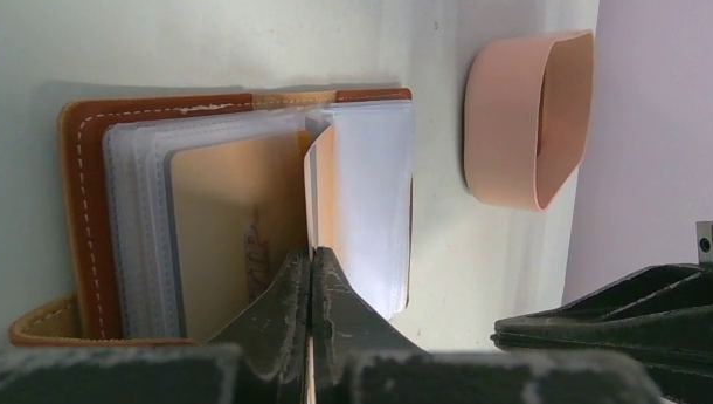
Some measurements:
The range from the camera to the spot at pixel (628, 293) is 22.0 cm.
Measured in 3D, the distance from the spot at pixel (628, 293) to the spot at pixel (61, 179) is 21.7 cm.
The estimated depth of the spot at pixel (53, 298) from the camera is 10.1 cm.
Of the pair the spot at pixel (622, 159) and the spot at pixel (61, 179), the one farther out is the spot at pixel (622, 159).
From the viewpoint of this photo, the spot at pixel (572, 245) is 77.3 cm away.
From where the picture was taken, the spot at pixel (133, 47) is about 11.1 cm away.
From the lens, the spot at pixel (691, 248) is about 69.8 cm away.
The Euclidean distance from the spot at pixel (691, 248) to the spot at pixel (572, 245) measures 14.4 cm.
